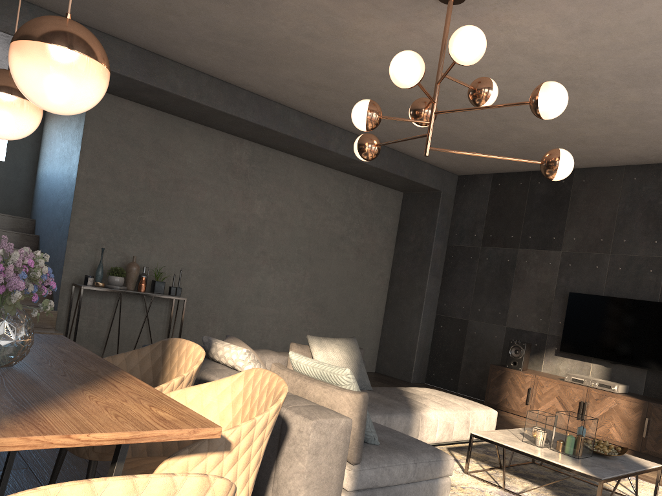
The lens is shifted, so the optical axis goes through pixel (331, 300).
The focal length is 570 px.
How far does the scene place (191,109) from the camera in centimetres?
586

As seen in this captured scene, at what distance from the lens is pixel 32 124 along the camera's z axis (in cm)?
201

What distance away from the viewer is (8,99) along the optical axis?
1.92m

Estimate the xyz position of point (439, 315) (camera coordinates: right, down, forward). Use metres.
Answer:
(1.56, 0.22, 8.24)

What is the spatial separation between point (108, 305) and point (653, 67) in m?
5.28

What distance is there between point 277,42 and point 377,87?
1.09 meters

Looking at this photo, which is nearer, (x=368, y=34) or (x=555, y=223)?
(x=368, y=34)

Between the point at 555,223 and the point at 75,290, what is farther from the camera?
the point at 555,223

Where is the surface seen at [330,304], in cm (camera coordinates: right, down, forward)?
(0, 6, 796)

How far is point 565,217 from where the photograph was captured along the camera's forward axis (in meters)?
6.94

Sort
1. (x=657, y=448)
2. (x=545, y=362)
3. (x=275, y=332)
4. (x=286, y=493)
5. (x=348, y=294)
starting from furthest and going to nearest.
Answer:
1. (x=348, y=294)
2. (x=275, y=332)
3. (x=545, y=362)
4. (x=657, y=448)
5. (x=286, y=493)

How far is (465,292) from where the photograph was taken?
26.0 ft

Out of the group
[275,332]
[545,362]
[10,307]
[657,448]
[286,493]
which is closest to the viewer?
[10,307]

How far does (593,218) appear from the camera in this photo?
6685mm

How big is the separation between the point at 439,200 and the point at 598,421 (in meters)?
3.65

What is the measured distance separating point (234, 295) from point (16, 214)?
2.76 metres

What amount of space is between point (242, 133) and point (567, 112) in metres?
3.44

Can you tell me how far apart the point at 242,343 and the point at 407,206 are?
16.5ft

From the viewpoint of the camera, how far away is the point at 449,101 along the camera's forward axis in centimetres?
532

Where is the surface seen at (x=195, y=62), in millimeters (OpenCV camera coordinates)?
(-1270, -2227, 5352)

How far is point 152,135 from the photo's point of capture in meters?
6.08

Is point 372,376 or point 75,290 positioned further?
point 372,376

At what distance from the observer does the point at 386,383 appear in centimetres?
771
